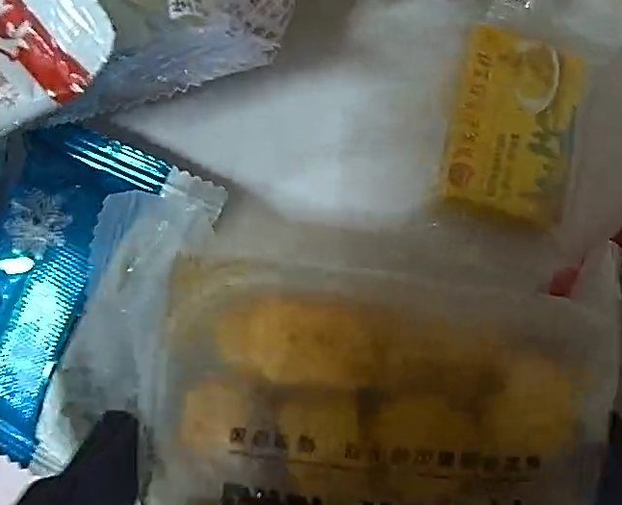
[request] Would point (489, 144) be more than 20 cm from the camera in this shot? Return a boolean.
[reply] False
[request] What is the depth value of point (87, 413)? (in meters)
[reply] Approximately 0.115 m.
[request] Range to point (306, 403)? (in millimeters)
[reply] It's about 90 mm away.
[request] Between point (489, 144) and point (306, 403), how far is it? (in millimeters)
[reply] Straight line: 65 mm.
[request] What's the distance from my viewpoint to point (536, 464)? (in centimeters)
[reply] Close to 9.1 cm.
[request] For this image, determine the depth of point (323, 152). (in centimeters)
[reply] 13.7 cm from the camera.
